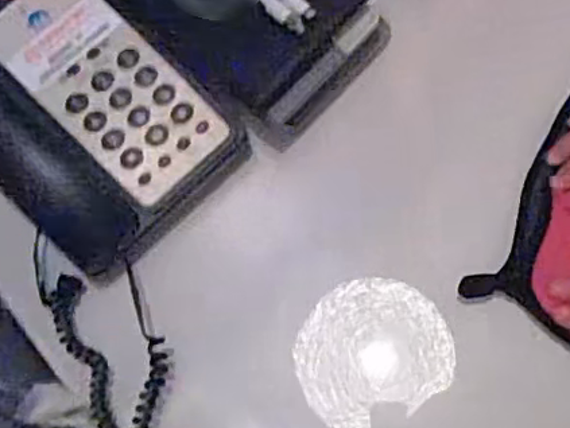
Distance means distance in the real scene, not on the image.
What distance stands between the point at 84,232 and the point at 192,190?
0.080 m

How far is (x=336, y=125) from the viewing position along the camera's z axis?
650 millimetres

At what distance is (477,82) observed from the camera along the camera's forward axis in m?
0.640

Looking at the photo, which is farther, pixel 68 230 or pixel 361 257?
pixel 361 257

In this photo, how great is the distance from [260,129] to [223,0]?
0.091 metres

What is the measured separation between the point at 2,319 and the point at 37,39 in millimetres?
200

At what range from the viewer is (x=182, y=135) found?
55.7 centimetres

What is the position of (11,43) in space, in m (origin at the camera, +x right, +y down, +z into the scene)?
(-0.192, -0.120, 0.577)

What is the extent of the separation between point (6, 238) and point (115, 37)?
16.3 cm

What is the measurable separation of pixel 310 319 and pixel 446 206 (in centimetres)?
15.6

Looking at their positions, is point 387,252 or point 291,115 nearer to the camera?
point 291,115

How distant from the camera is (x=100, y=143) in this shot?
554 mm

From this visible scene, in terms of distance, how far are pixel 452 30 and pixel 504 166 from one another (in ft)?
0.408

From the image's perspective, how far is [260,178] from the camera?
25.71 inches

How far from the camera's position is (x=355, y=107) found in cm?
64.7

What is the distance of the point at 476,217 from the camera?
66.2 cm

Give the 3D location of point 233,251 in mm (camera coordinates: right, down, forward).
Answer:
(-42, 32, 655)

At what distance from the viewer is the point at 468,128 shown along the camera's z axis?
0.652m

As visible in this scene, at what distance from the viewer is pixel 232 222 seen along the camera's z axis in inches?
25.81

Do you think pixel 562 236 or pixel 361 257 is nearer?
pixel 562 236

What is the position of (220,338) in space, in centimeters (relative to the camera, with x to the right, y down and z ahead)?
(-5.3, 10.4, 64.1)
